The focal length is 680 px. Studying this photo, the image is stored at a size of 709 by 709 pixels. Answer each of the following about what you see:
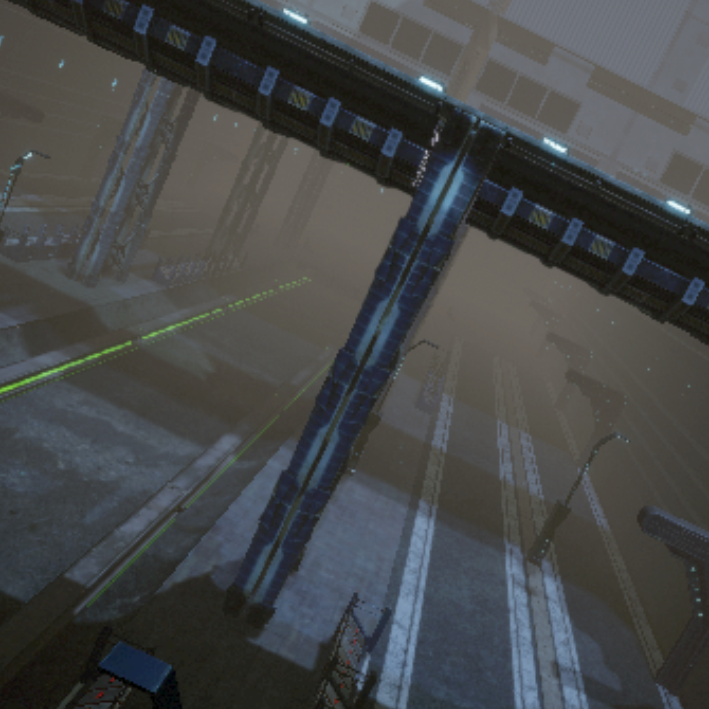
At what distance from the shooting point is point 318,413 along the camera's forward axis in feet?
48.2

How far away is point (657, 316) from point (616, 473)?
21.7m

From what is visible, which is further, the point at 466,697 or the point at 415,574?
the point at 415,574

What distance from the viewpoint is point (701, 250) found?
12.2 m

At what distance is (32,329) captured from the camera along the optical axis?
86.0 feet

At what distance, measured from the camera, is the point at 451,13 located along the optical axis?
5177 cm

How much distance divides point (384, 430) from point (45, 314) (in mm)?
14074

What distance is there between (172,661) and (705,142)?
4992 cm

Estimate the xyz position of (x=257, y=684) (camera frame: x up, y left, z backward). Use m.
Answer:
(-6.66, 1.85, -14.53)

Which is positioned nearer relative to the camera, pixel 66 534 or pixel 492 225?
pixel 492 225

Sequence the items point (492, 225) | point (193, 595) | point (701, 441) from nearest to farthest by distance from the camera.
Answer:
point (492, 225)
point (193, 595)
point (701, 441)

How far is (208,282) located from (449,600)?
26708 mm

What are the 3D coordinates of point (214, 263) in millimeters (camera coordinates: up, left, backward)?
(5700, 8244, -42962)

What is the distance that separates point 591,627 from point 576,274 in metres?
13.7

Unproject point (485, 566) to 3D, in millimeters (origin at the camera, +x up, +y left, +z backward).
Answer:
(-7081, -4539, -22764)

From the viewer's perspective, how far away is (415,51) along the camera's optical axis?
50.3 meters

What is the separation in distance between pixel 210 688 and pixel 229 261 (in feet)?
112

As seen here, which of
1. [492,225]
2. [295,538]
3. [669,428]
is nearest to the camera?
[492,225]

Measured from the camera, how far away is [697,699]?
19301mm

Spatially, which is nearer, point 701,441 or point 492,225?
point 492,225

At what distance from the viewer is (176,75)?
14.4 m

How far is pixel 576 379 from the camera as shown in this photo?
3621 cm

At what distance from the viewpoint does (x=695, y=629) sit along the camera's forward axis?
1963 cm
